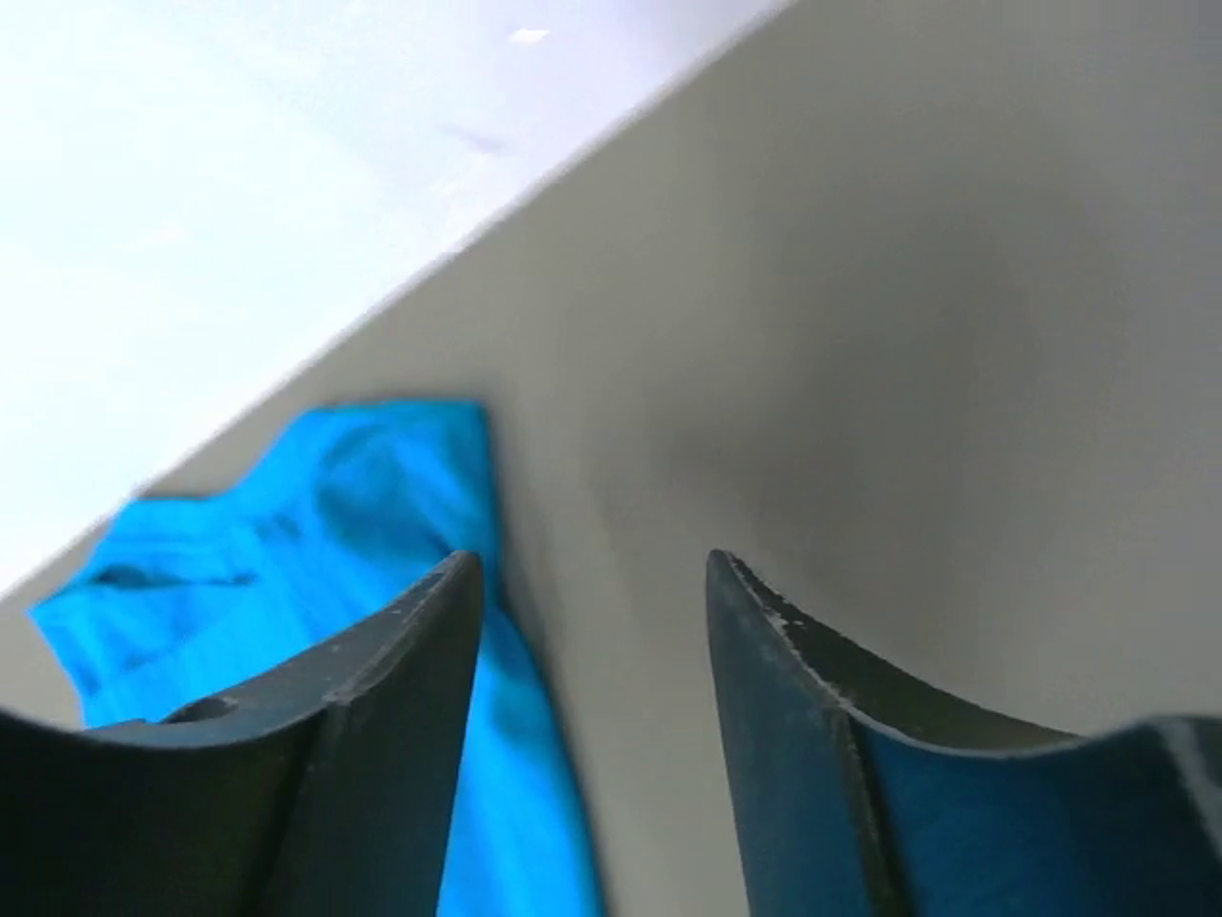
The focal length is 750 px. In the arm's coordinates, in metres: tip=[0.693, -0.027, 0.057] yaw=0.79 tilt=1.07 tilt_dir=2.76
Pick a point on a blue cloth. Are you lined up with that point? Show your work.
Blue cloth: pixel (201, 593)
Where the gripper would land, going straight down: (659, 561)
Offset right in the picture ≈ -0.192 m
Offset up in the picture ≈ -0.020 m
Picture right, in the arm's axes = (cos(yaw), sin(yaw)) = (cos(0.79), sin(0.79)) = (0.704, 0.710)
Picture up, in the arm's axes = (-sin(yaw), cos(yaw)) = (-0.710, 0.704)
Move = offset right * picture right + offset up * picture up = -0.192 * (0.704, 0.710) + (-0.020) * (-0.710, 0.704) = (-0.121, -0.150) m
Target = tip + move = (0.693, -0.027) + (-0.121, -0.150) = (0.572, -0.177) m
Length of the move = sqrt((-0.121)^2 + (-0.150)^2) = 0.193 m
Lined up (within 0.02 m)? 0.193 >= 0.02, so no
